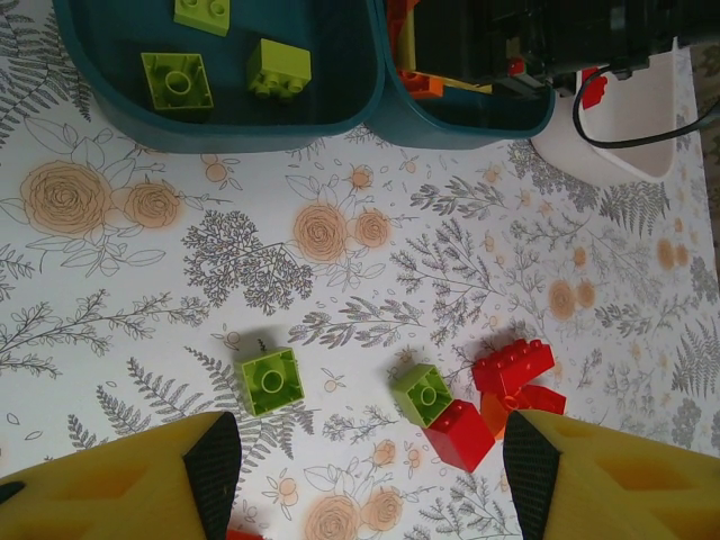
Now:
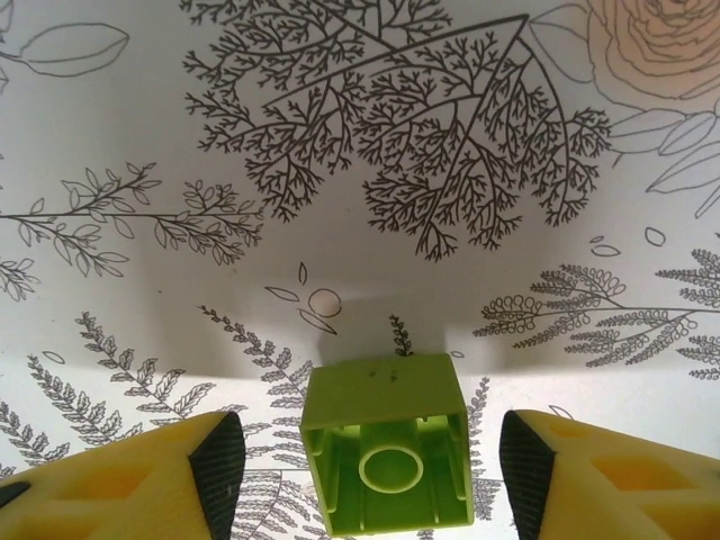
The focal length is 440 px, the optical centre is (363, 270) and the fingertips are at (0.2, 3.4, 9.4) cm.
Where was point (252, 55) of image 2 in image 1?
[205, 256]
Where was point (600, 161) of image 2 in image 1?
[311, 278]
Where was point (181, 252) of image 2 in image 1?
[178, 324]
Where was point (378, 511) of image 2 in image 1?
[271, 400]
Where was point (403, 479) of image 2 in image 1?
[277, 385]
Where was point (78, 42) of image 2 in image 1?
[146, 255]
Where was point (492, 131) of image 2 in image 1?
[279, 272]
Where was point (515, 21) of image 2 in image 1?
[279, 244]
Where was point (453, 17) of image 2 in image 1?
[263, 243]
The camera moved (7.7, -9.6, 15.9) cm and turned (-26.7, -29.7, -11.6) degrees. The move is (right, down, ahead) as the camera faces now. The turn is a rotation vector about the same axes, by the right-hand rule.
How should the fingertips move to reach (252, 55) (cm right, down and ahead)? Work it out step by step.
Match in image 1: (205, 256)
Lens distortion: small
With the camera's turn undone = (205, 256) rotated by (26.7, 29.7, 11.6) degrees = (468, 22)
Shift in x = 468 - 252 = 216 px
Pixels from centre = 468 - 363 = 105 px
Depth = (focal length * move right - pixels from centre * move ahead) / shift = (440 * 7.7 - 105 * 15.9) / 216 = (3388 - 1669.5) / 216 = 1718.5 / 216 = 8.0 cm
Right of the camera = (x - centre x) * depth / focal length = (252 - 363) * 8.0 / 440 = -2.0 cm
Down from the camera = (y - centre y) * depth / focal length = (55 - 270) * 8.0 / 440 = -3.9 cm
From the fingertips = (right, down, depth) - fingertips = (-2.0, -3.9, 8.0) - (0.2, 3.4, 9.4) = (-2.2, -7.3, -1.4) cm
Between the fingers? no
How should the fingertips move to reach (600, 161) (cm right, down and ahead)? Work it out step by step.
Match in image 1: (311, 278)
Lens distortion: small
With the camera's turn undone = (311, 278) rotated by (26.7, 29.7, 11.6) degrees = (585, 60)
Shift in y = 60 - 161 = -101 px
Pixels from centre = 60 - 270 = -210 px
Depth = (focal length * move down - pixels from centre * move ahead) / shift = (440 * (-9.6) - (-210) * 15.9) / (-101) = (-4224 - (-3339)) / (-101) = -885 / (-101) = 8.8 cm
Right of the camera = (x - centre x) * depth / focal length = (600 - 363) * 8.8 / 440 = 4.7 cm
Down from the camera = (y - centre y) * depth / focal length = (161 - 270) * 8.8 / 440 = -2.2 cm
From the fingertips = (right, down, depth) - fingertips = (4.7, -2.2, 8.8) - (0.2, 3.4, 9.4) = (4.5, -5.6, -0.6) cm
Between the fingers? no
